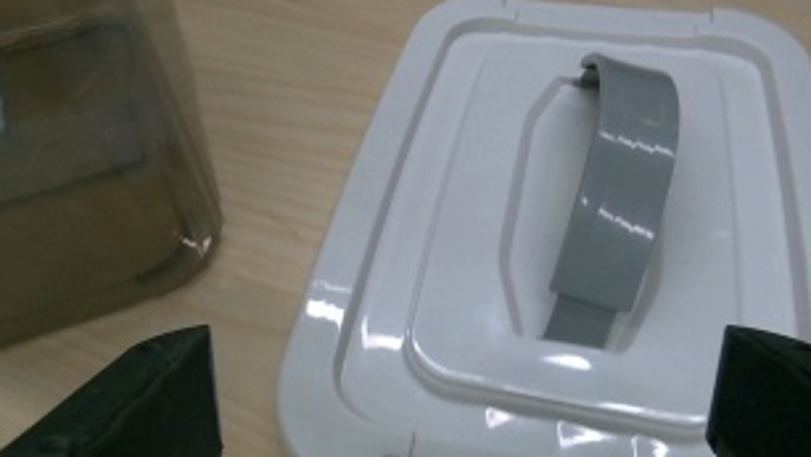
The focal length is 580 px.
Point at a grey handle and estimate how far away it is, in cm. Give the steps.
Pixel: (614, 194)
Opposite edges: (577, 198), (660, 211)
Size in the image = sqrt((660 - 577)^2 + (211 - 198)^2) = 84 px
True size: about 2.4 cm
Depth = focal length * true size / size in the image = 580 * 2.4 / 84 = 16.6 cm
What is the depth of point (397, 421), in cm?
16.5
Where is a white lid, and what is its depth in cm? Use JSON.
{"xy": [569, 273], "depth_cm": 16.7}
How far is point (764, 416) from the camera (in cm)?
8.1
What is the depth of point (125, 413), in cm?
6.7
